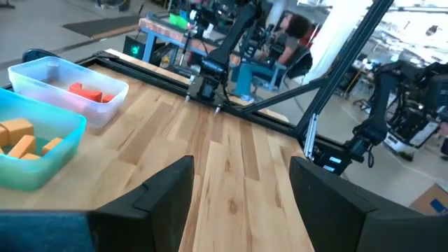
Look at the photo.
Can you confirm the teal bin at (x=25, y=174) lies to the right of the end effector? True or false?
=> false
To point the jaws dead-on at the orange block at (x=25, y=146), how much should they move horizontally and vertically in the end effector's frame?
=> Go 30 cm left and 8 cm down.
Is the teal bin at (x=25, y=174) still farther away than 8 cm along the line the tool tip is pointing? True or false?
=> true
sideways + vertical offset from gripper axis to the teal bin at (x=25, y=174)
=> You'd move 26 cm left and 10 cm down.
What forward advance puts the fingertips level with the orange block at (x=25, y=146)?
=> 20 cm.
